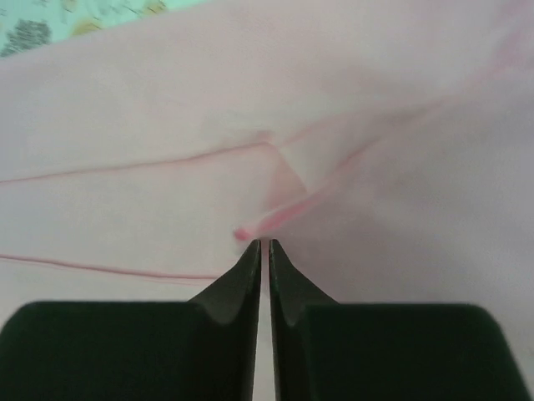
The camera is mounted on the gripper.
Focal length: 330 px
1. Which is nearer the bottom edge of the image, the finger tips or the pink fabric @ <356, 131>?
The finger tips
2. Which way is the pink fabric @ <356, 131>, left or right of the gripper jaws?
Right
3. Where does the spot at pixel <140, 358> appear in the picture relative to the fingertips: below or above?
Below
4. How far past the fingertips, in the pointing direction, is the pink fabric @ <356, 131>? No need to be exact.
5 cm
